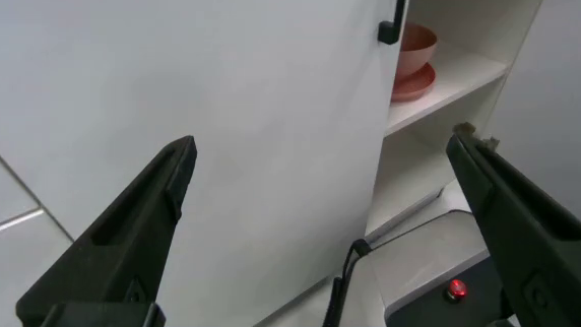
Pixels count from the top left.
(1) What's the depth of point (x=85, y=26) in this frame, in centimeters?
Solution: 19.3 cm
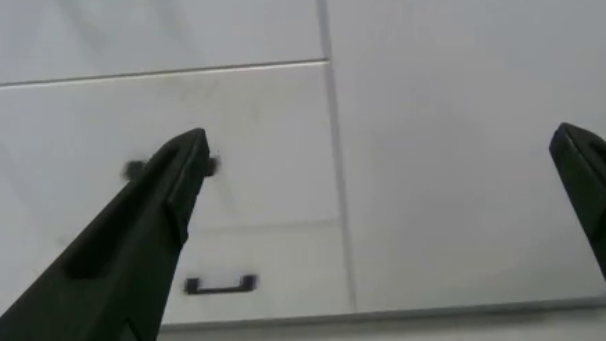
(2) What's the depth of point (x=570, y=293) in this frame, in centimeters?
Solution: 63.0 cm
